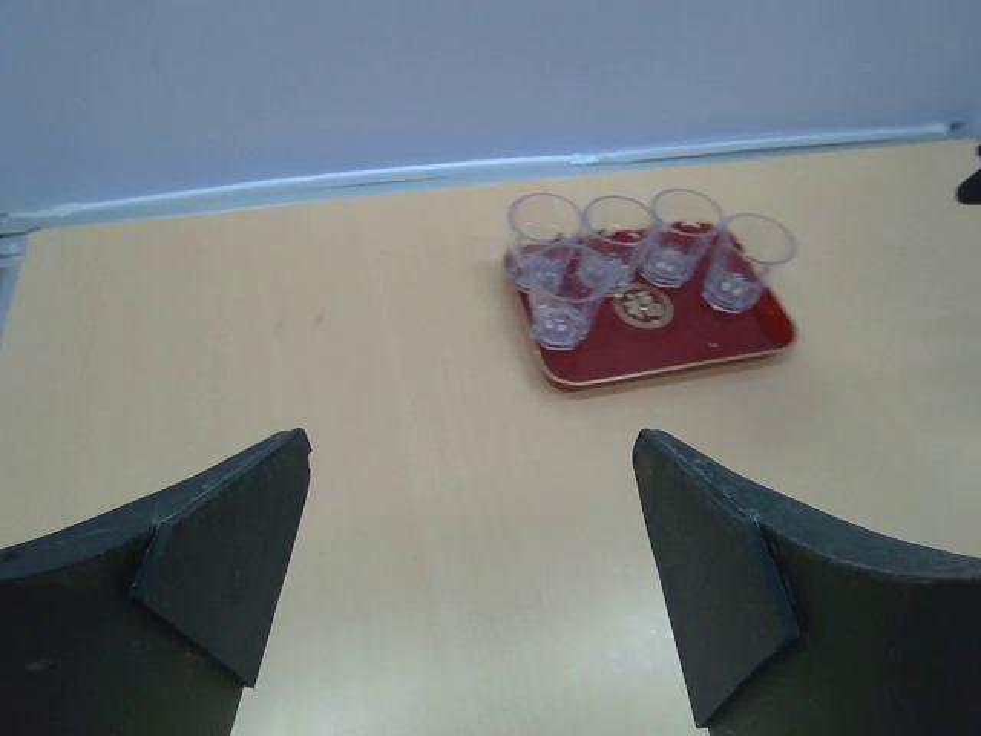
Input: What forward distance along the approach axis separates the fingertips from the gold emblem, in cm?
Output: 31.3 centimetres
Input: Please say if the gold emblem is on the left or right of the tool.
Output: right
